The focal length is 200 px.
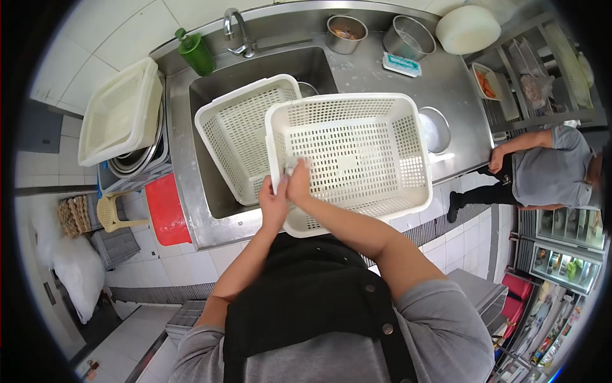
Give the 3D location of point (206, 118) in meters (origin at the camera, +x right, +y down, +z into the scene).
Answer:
(-0.366, -0.235, 0.551)

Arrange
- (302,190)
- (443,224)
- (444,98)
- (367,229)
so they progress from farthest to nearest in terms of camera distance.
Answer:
(443,224) → (444,98) → (302,190) → (367,229)

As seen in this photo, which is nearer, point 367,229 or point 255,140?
point 367,229

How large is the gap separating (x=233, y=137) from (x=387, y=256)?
0.677m

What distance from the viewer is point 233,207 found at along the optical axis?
77.1 cm

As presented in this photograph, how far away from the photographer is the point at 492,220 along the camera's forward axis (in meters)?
1.646

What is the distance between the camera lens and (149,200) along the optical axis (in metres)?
0.808

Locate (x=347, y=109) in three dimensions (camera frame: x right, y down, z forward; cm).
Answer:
(9.4, -23.5, 53.9)

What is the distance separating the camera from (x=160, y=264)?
1284mm

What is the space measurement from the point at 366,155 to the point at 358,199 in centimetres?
14.4

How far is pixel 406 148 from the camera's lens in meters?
0.565

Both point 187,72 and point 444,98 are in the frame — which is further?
point 444,98

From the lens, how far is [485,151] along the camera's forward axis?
0.649 metres

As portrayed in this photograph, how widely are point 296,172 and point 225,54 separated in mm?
548

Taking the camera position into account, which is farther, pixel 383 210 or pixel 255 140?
pixel 255 140

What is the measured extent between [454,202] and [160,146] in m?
2.097

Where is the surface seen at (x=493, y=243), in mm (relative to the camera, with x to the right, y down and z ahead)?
(2330, 717, 1699)

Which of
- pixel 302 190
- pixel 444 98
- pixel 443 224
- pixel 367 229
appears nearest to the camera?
pixel 367 229

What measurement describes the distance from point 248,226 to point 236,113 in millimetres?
411

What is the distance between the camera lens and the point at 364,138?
615 mm

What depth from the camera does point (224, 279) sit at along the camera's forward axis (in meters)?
0.377

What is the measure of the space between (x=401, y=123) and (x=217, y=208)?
0.675m

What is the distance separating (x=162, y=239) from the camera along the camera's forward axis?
827mm
